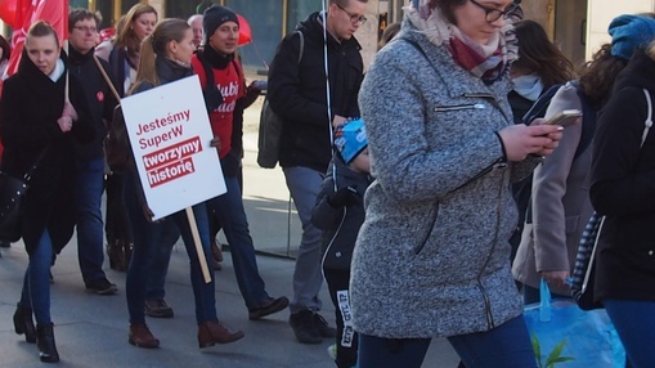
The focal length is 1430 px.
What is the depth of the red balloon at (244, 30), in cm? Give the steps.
Endpoints: (240, 14), (242, 46)
Real size ≈ 28.6 cm
Apparent size = √((242 − 240)² + (46 − 14)²) = 32 px
Depth = focal length × real size / apparent size = 1430 × 28.6 / 32 = 1278.1 cm
